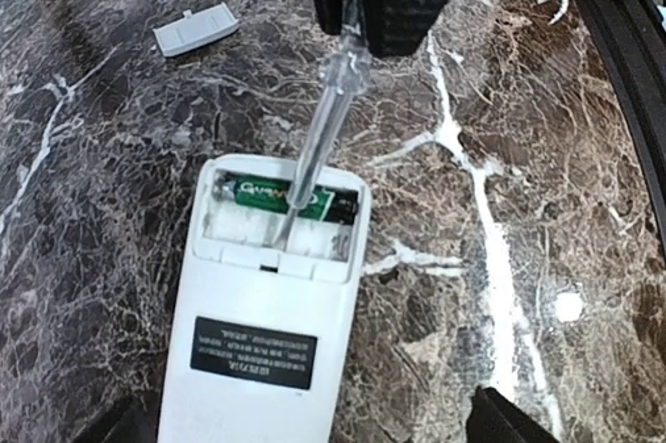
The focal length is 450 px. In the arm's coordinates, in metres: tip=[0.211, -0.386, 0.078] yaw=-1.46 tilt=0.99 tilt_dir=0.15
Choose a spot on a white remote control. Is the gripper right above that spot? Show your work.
White remote control: at (263, 313)
Going straight down, the gripper lands at: (318, 424)
Gap right in the image: about -0.015 m
Gap up in the image: about 0.033 m
Image right, in the arm's axes = (cos(yaw), sin(yaw)) = (cos(-1.46), sin(-1.46)) = (0.111, -0.994)
Image up, in the arm's axes = (-sin(yaw), cos(yaw)) = (0.994, 0.111)
Move = gap right * image right + gap up * image up = -0.015 * (0.111, -0.994) + 0.033 * (0.994, 0.111) = (0.031, 0.019) m
New position = tip + move = (0.211, -0.386) + (0.031, 0.019) = (0.242, -0.367) m
Distance to move = sqrt(0.031^2 + 0.019^2) = 0.036 m
Lined up (within 0.02 m)? 0.036 >= 0.02, so no
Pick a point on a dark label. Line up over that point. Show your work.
Dark label: at (234, 350)
Going straight down, the gripper lands at: (318, 424)
Gap right in the image: about -0.025 m
Gap up in the image: about 0.023 m
Image right, in the arm's axes = (cos(yaw), sin(yaw)) = (cos(-1.46), sin(-1.46)) = (0.111, -0.994)
Image up, in the arm's axes = (-sin(yaw), cos(yaw)) = (0.994, 0.111)
Move = gap right * image right + gap up * image up = -0.025 * (0.111, -0.994) + 0.023 * (0.994, 0.111) = (0.020, 0.027) m
New position = tip + move = (0.211, -0.386) + (0.020, 0.027) = (0.231, -0.359) m
Distance to move = sqrt(0.020^2 + 0.027^2) = 0.034 m
Lined up before moving (within 0.02 m)? 0.034 >= 0.02, so no
